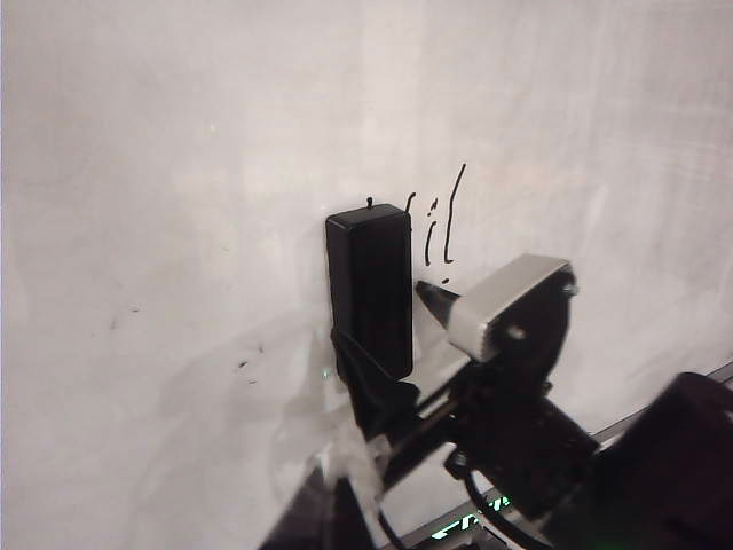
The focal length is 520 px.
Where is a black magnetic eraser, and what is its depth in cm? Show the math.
Location: (368, 240)
Edge pixels: (331, 294), (410, 290)
Size in the image = √((410 − 331)² + (294 − 290)²) = 79 px
Real size ≈ 5.2 cm
Depth = focal length × real size / size in the image = 520 × 5.2 / 79 = 34.2 cm
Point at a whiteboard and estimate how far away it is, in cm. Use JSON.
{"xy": [187, 140], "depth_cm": 26.7}
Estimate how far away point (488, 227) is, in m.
0.405
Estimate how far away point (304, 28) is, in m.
0.282
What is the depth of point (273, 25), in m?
0.273
